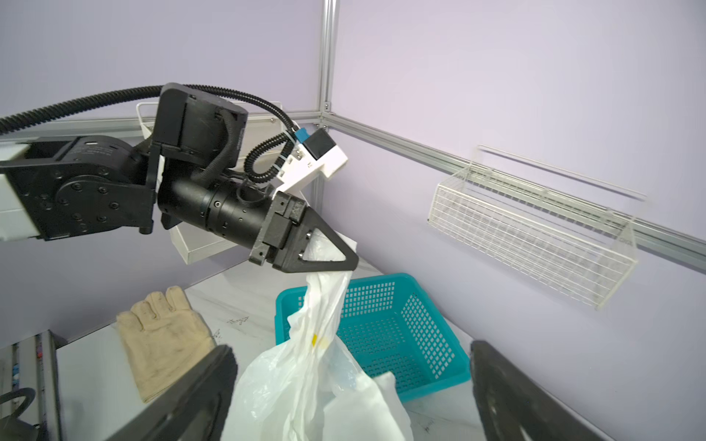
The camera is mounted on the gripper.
(1) In the image from the wrist camera, what shift lines the gripper up on the plastic bag located at column 305, row 383, in inches? Return JSON. Use signs: + is right and down.
Solution: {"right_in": -1.7, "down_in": 6.9}
(2) how far forward along the approach axis is the plastic bag located at column 305, row 383 relative to the finger tips
Report lengths in inches. Return JSON.
Solution: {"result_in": 3.7}
